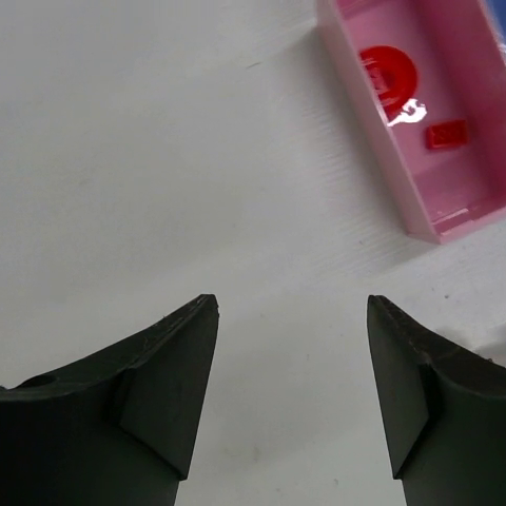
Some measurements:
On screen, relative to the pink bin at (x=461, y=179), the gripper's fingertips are lower.
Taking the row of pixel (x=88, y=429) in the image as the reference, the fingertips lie above it.
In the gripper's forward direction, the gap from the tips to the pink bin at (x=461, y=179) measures 14.3 centimetres.
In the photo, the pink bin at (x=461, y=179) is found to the right of the gripper.
